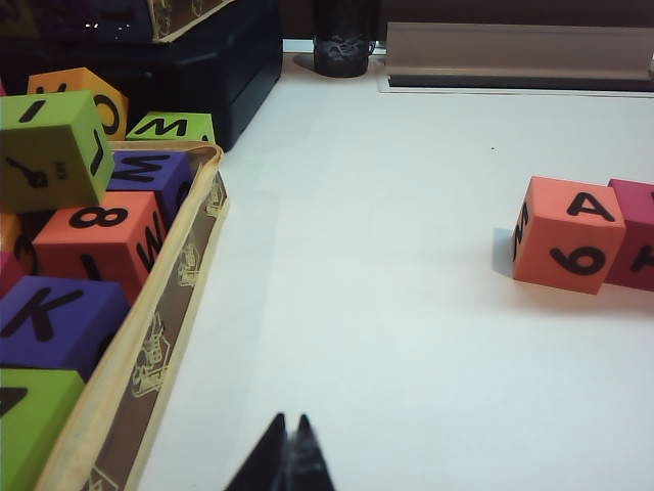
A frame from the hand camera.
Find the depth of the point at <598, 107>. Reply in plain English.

The camera sees the point at <598, 107> at a depth of 0.542 m.

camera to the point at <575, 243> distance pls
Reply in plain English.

The range from the camera to the point at <575, 243> is 0.279 m.

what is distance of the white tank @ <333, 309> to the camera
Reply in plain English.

I can't see the white tank here.

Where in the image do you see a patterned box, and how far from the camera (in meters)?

<169, 296>, 0.246 m

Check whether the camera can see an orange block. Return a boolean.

True

